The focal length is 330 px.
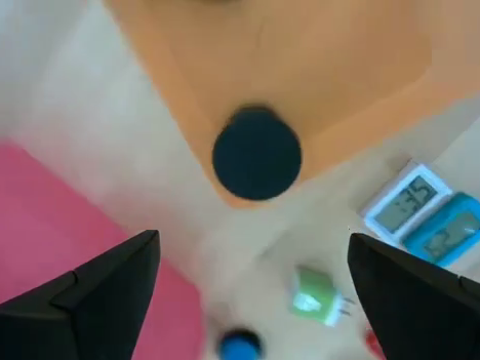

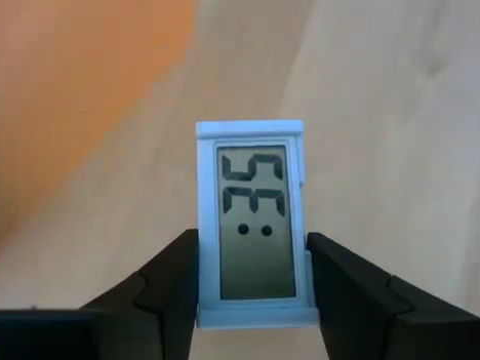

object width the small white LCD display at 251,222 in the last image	1.3 in
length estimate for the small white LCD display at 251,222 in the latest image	2.5 in
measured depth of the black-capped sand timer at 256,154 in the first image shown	6.7 in
